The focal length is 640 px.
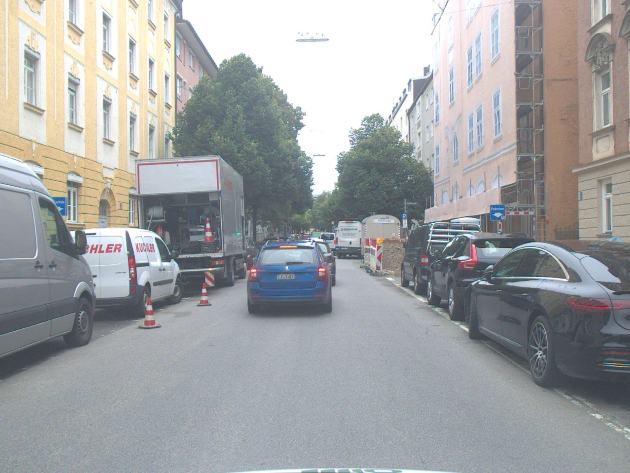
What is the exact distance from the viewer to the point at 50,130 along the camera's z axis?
2324 centimetres

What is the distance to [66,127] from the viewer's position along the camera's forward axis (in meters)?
24.7

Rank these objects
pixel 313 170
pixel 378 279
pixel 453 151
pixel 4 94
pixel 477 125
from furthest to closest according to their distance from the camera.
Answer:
pixel 313 170 > pixel 453 151 > pixel 477 125 > pixel 378 279 > pixel 4 94

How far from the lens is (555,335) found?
261 inches

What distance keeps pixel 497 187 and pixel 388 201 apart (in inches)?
922

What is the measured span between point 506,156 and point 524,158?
767 mm

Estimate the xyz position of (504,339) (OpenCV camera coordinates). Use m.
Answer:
(2.71, 1.40, 9.11)

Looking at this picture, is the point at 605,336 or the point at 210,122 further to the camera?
the point at 210,122

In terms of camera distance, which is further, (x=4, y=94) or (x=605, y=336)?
(x=4, y=94)

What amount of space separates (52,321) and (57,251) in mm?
940

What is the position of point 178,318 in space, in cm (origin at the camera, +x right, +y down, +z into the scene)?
(-273, 155, 1272)

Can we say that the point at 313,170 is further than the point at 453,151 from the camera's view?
Yes

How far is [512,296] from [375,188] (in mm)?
43820

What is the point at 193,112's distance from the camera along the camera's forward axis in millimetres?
37668

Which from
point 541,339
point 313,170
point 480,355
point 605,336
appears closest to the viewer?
point 605,336

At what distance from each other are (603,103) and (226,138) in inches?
819

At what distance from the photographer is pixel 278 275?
12349mm

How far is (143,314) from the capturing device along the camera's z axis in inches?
509

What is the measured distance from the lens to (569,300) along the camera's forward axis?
6346mm

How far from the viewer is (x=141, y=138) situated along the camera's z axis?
34.6 m

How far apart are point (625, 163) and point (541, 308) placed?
14.8m

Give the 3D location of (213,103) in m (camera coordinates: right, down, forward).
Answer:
(-5.88, -7.38, 36.90)

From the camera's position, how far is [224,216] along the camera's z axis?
62.7 ft
